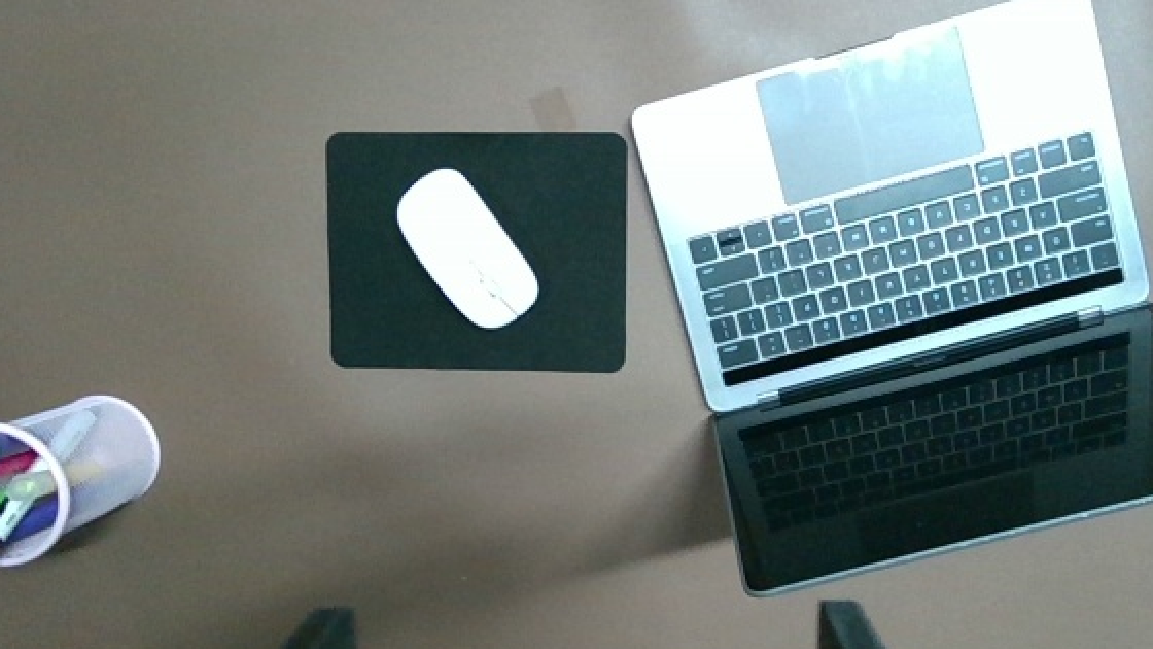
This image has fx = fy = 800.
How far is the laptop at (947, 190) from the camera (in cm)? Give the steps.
Real size ~ 30.0 cm
Endpoints: (670, 265), (1119, 144)
Size in pixels = sqrt((1119 - 670)**2 + (265 - 144)**2) = 465 px
Depth = focal length * real size / size in pixels = 800 * 30.0 / 465 = 51.6 cm
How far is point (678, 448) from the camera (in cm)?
55.4
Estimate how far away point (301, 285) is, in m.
0.554
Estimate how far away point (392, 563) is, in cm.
57.4
